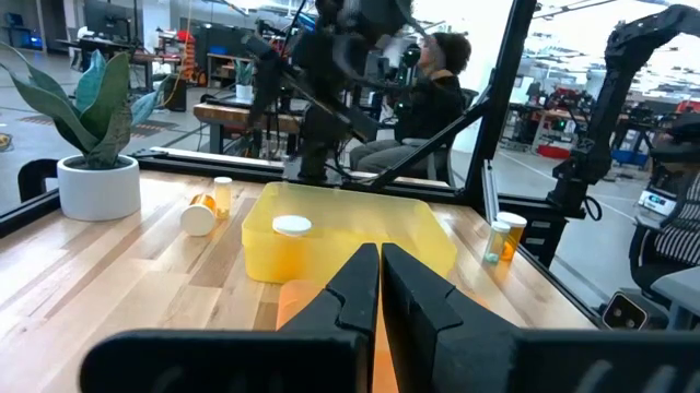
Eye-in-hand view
How far ahead of the fingertips, in the direction they point, is the white cap at pixel (292, 225)? 29.0 cm
gripper to the white cap at pixel (292, 225): go left or go right? left
